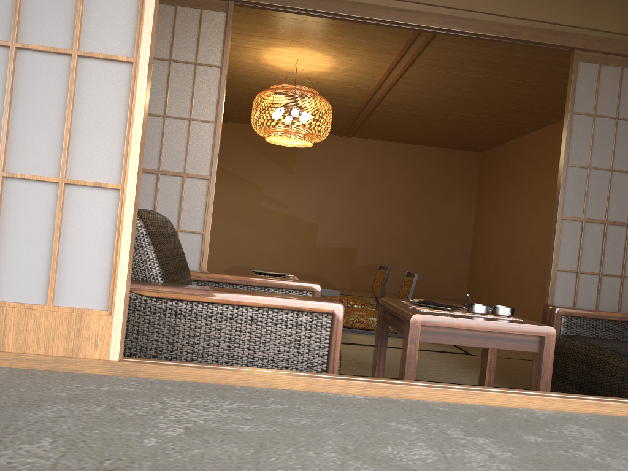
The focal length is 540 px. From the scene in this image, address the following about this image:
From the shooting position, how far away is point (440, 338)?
1948mm

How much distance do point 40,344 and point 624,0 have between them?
3452 mm

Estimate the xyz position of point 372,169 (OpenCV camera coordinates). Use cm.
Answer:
(96, -126, 895)

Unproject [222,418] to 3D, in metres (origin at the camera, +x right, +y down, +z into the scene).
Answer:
(-0.17, 0.32, 1.00)

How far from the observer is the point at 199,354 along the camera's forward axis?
1.73 meters

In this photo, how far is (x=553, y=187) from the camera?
664 cm

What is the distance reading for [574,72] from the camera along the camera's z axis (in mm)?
3030

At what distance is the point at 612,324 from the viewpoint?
2.64 meters

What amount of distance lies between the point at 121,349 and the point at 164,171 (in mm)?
1772

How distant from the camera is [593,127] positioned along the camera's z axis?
10.0 feet

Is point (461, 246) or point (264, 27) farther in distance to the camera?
point (461, 246)

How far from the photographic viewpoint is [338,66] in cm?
547

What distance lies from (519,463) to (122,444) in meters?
0.65

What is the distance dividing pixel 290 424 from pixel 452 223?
8431 millimetres

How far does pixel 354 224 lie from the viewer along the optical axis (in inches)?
352

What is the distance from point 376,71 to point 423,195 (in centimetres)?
383

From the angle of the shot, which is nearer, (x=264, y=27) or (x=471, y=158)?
(x=264, y=27)

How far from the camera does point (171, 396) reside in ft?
3.61

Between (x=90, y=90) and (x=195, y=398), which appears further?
(x=90, y=90)

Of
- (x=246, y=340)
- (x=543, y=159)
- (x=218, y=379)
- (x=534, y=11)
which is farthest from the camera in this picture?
(x=543, y=159)

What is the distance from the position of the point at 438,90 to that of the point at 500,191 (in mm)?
2810

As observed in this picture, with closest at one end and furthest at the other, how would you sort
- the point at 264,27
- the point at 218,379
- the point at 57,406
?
the point at 57,406 → the point at 218,379 → the point at 264,27

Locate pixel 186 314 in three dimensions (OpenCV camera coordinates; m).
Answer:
(-0.40, 0.22, 1.72)
